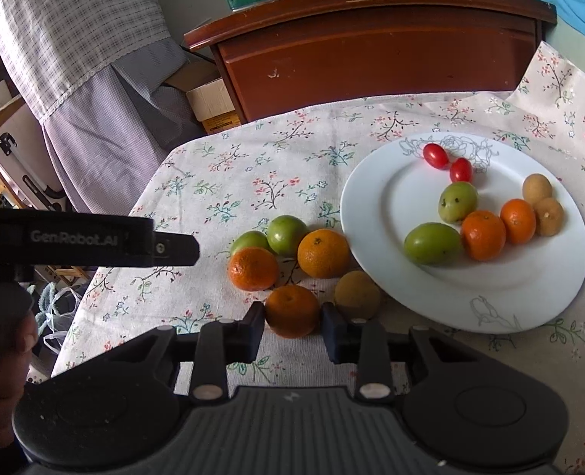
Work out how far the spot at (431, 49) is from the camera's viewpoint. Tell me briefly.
Close to 263 millimeters.
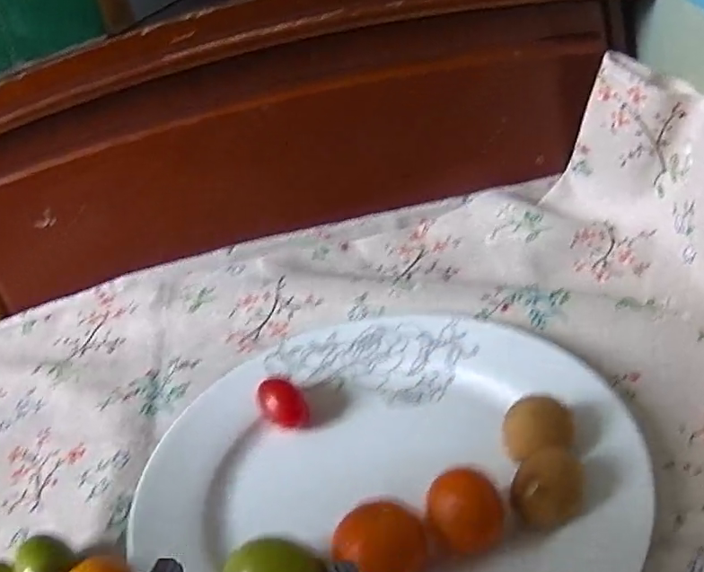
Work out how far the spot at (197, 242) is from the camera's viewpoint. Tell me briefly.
Close to 428 millimeters.
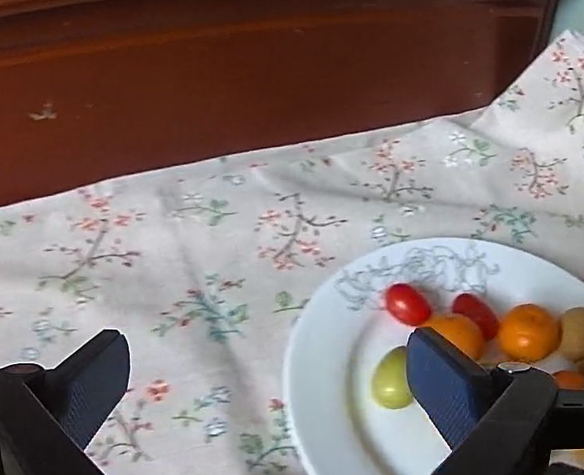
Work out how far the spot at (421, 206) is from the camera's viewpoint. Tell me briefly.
Close to 373 millimeters.
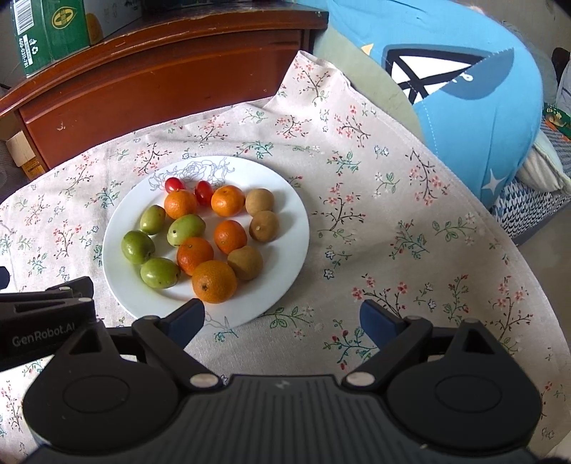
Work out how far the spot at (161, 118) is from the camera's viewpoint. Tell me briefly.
Close to 339 millimeters.
